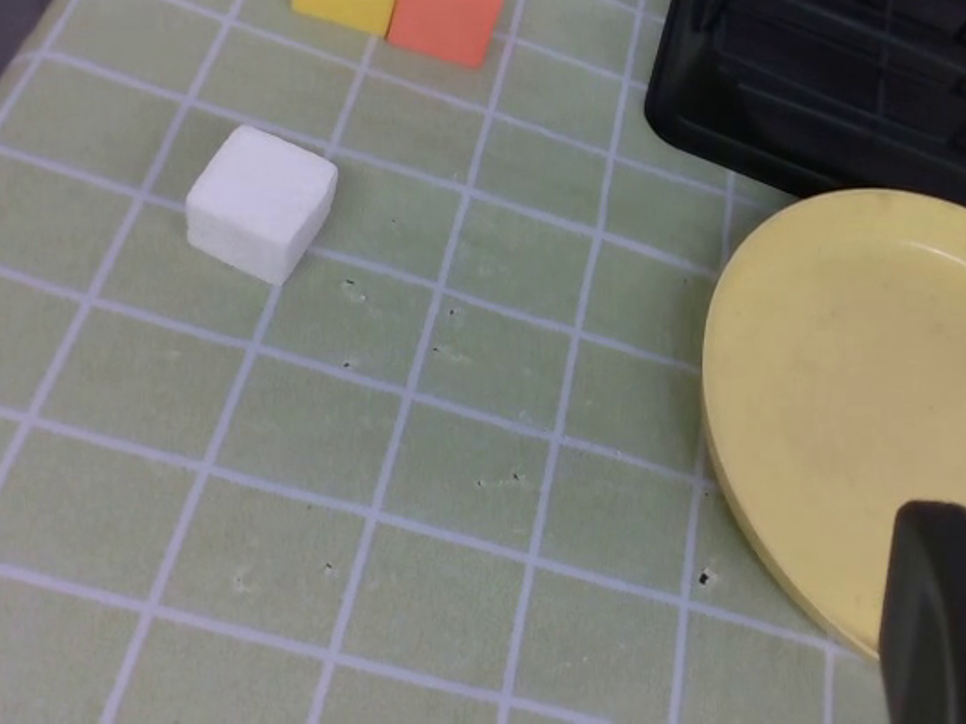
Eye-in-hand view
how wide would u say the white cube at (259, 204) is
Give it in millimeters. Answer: 38
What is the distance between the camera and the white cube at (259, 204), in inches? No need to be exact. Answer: 13
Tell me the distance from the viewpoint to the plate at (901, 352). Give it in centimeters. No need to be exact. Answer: 40
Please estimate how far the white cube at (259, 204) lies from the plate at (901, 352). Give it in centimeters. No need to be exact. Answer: 23
